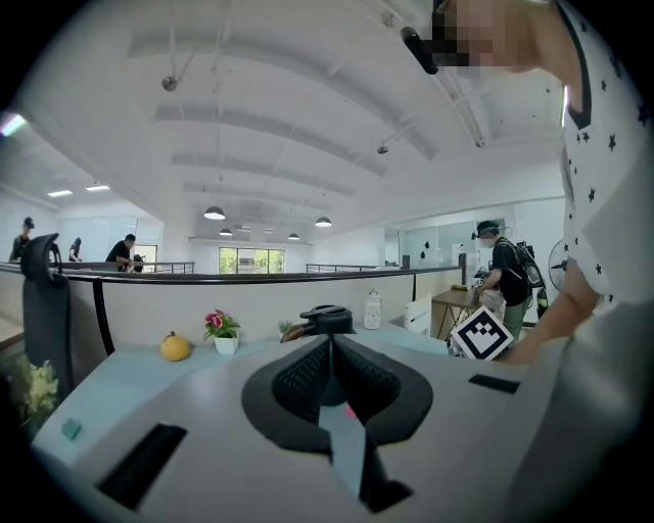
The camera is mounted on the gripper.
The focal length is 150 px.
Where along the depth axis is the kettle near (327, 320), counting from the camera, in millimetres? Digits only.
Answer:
293
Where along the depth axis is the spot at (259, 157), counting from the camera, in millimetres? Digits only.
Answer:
3330
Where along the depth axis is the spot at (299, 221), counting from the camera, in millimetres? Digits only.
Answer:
6434
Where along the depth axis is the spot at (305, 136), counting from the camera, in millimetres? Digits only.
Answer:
2748
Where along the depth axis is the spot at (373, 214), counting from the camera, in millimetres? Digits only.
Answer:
4637
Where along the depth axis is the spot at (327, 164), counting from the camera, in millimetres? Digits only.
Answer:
3754
